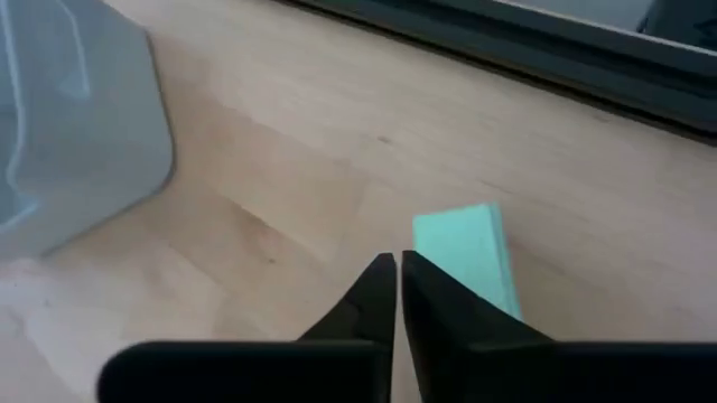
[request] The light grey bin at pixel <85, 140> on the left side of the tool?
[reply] Yep.
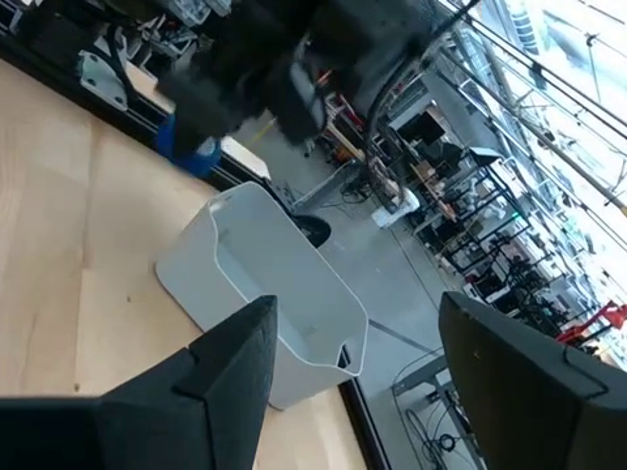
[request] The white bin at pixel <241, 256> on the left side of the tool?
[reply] Yep.
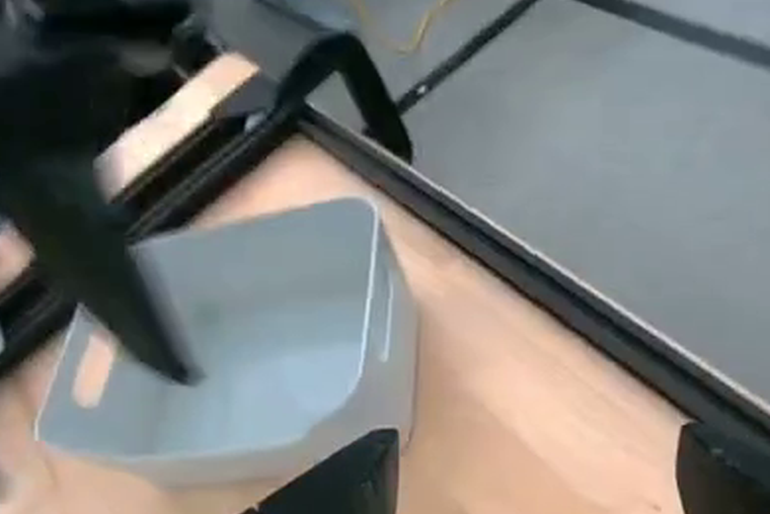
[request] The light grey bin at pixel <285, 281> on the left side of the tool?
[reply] Yep.
